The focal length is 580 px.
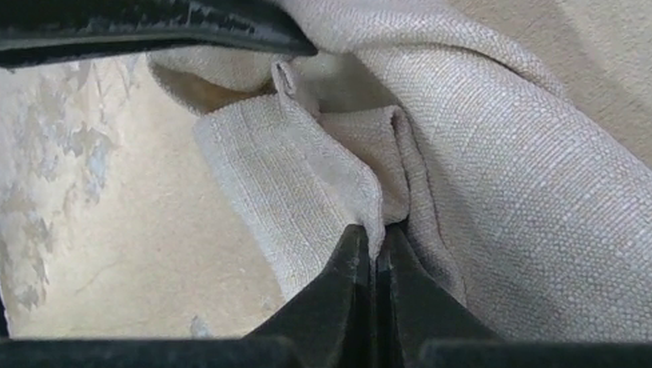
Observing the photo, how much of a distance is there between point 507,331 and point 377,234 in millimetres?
38

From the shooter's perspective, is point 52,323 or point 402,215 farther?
point 52,323

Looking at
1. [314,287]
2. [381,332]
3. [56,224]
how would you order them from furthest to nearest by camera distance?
[56,224]
[314,287]
[381,332]

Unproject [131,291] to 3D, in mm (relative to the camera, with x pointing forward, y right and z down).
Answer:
(262, -84, 47)

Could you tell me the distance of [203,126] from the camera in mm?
170

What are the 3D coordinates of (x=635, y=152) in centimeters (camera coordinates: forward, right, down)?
(11.4, 6.4, -0.6)

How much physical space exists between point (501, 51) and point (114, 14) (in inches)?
2.98

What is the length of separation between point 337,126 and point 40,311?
0.851 feet

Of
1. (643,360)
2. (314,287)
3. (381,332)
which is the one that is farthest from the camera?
(314,287)

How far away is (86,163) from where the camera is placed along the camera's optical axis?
0.294 meters

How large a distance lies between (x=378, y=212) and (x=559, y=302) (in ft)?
0.140

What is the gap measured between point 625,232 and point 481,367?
0.083 meters

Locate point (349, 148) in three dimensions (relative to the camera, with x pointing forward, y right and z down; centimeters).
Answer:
(14.0, 0.6, -0.9)

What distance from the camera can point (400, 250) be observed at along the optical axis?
0.121 meters

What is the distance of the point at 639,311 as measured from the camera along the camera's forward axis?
102 mm

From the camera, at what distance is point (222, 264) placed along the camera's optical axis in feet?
0.704

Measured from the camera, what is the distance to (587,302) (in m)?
0.110

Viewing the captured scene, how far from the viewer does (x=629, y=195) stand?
0.336 ft

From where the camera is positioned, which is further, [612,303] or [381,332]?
[612,303]

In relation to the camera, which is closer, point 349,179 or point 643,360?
point 643,360

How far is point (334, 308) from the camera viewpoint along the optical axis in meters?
0.091

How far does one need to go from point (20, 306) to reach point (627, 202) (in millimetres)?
349

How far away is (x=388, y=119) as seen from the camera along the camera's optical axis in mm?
136
